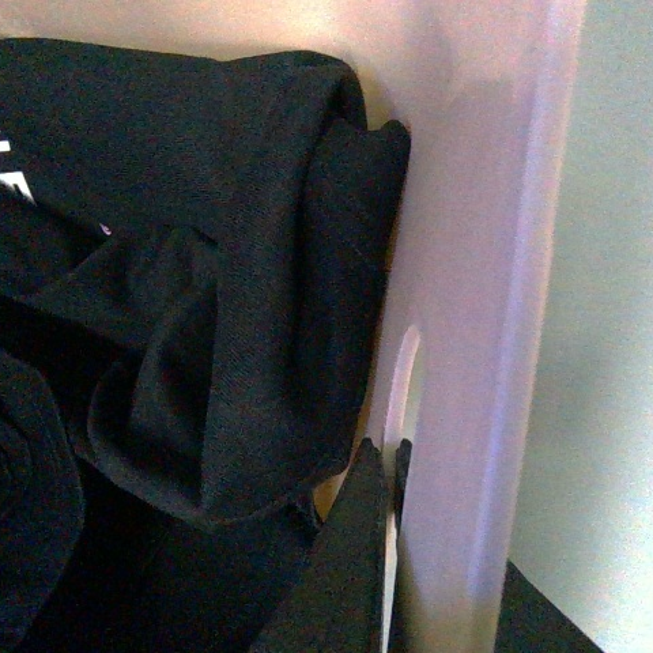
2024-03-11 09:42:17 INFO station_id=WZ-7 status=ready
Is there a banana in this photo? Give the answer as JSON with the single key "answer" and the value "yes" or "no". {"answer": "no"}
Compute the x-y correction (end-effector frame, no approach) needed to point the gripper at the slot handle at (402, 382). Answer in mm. 6 mm right, 12 mm up
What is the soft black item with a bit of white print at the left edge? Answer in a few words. A piece of clothing
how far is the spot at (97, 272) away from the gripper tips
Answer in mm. 157 mm
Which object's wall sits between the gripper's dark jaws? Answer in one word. Bin
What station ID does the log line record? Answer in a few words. WZ-7
